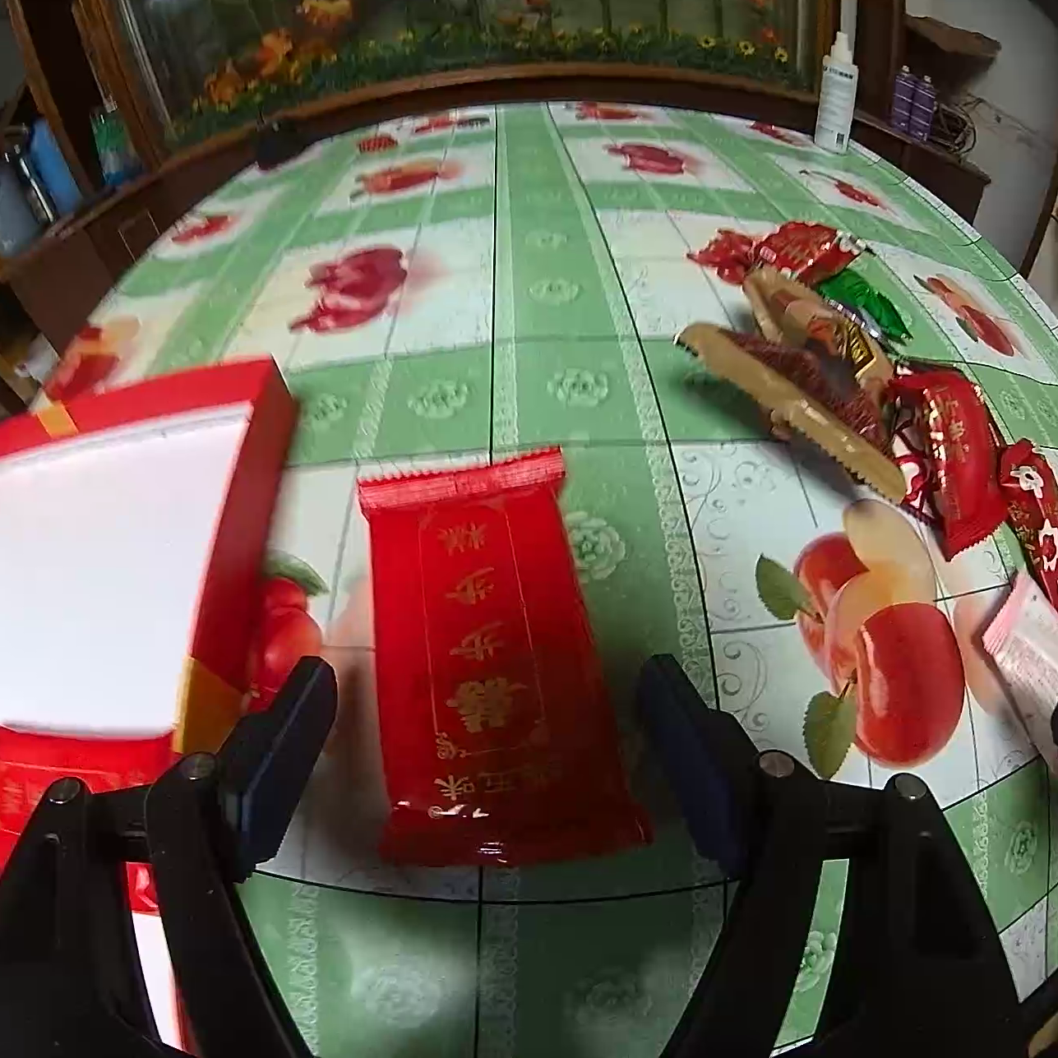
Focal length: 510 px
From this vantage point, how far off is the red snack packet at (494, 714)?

4.3in

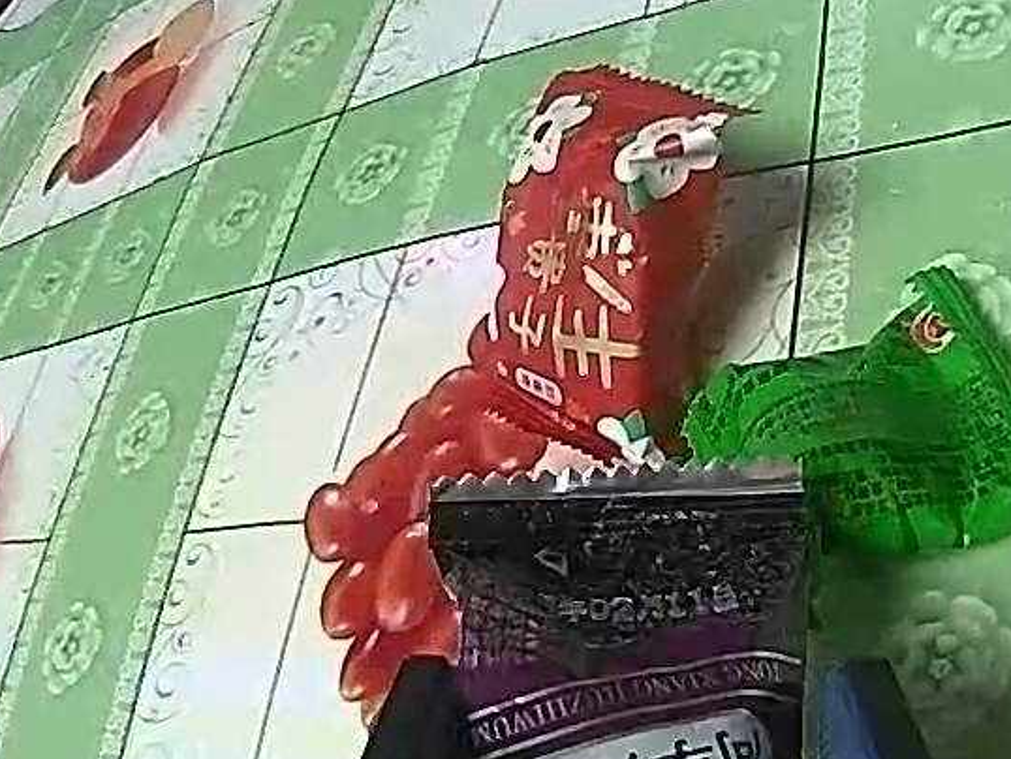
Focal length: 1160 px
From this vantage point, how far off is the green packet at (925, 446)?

6.3in

